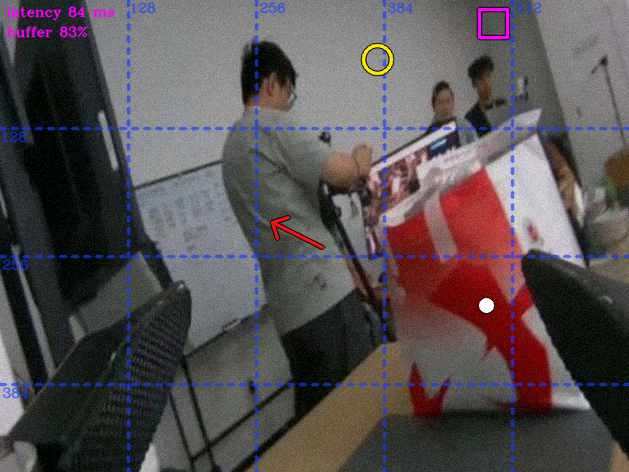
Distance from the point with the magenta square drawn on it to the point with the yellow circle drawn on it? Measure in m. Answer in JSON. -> {"estimate_m": 2.45}
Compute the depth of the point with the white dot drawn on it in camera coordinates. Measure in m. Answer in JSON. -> {"estimate_m": 0.55}
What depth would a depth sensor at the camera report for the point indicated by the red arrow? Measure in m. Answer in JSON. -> {"estimate_m": 1.37}
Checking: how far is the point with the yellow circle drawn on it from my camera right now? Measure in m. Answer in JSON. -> {"estimate_m": 4.50}
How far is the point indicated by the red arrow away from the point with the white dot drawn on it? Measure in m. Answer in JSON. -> {"estimate_m": 0.91}
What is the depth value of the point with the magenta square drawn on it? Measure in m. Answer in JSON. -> {"estimate_m": 5.81}
